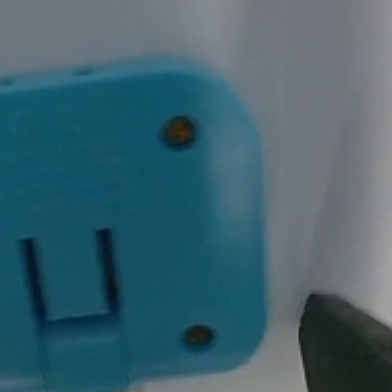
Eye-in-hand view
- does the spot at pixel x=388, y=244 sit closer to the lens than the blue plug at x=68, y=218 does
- nope
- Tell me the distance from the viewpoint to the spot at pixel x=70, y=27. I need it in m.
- Somewhere near 0.152 m.
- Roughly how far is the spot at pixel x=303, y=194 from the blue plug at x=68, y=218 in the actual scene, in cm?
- 5.1 cm or so.
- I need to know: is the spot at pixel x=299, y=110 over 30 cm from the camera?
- nope
